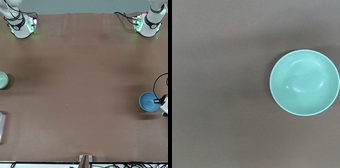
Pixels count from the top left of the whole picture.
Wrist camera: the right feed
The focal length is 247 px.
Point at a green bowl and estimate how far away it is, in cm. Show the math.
Pixel: (304, 82)
Endpoints: (305, 49), (305, 116)
Apparent size = 116 − 49 = 67 px
Physical size ≈ 13.2 cm
Distance = focal length × physical size ÷ apparent size = 247 × 13.2 ÷ 67 = 48.7 cm
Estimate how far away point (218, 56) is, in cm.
52.3
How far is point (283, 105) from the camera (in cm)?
49.9
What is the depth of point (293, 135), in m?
0.569
